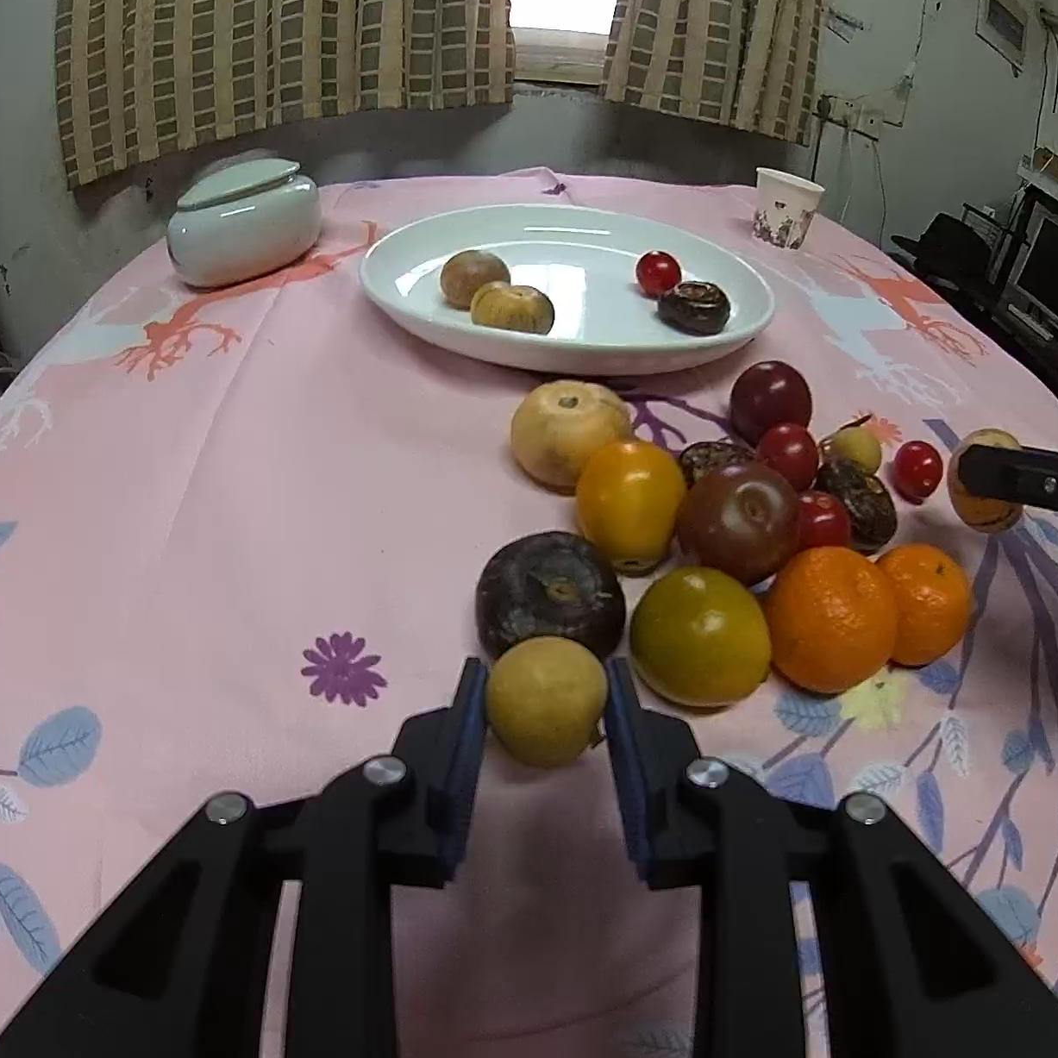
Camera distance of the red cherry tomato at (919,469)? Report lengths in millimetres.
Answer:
211 mm
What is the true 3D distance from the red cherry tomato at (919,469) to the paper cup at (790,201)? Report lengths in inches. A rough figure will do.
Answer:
14 in
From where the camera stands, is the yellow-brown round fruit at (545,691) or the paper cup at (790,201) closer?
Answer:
the yellow-brown round fruit
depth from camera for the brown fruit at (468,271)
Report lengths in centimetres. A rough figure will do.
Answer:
27 cm
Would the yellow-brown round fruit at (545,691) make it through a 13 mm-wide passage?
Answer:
no
